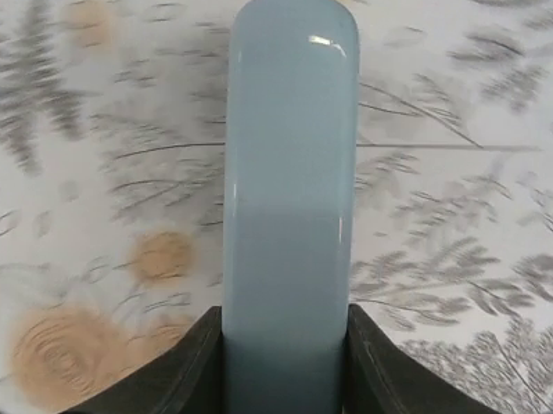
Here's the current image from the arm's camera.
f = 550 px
Distance, the surface at <428, 96> to the surface at <434, 223>?
1) 47 mm
2) 218 mm
3) 101 mm
=> 1
What's the distance from my viewpoint to the surface at <442, 367>?
1) 1689 mm
2) 432 mm
3) 219 mm
4) 855 mm
=> 3
How far back from the lens is the surface at <428, 96>?
1) 120 mm
2) 488 mm
3) 306 mm
4) 192 mm
=> 4
Next, the distance between the surface at <442, 367> and the surface at <268, 312>.
1) 62 mm
2) 134 mm
3) 29 mm
=> 2
At what distance from the camera does the surface at <268, 312> appear?
1) 114 mm
2) 62 mm
3) 34 mm
=> 1
Looking at this photo, what's the depth of the surface at <201, 281>?
1) 200 mm
2) 390 mm
=> 1
